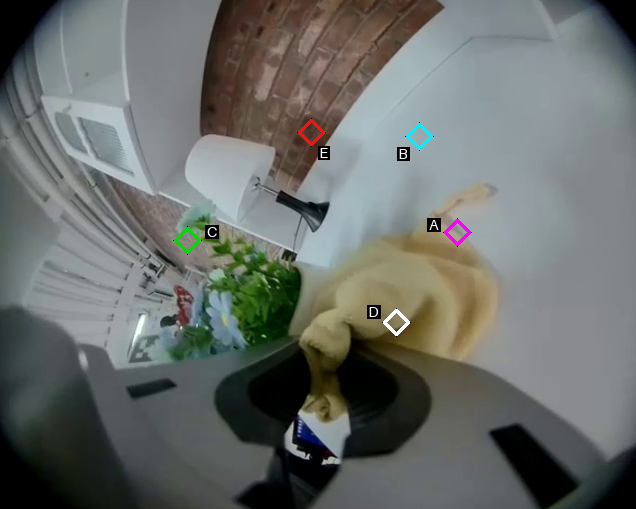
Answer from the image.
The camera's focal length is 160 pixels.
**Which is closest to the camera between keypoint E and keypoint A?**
keypoint A

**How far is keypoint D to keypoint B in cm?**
25.1

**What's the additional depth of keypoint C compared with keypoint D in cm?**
140.9

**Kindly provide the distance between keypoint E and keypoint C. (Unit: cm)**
175.5

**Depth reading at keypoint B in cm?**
18.1

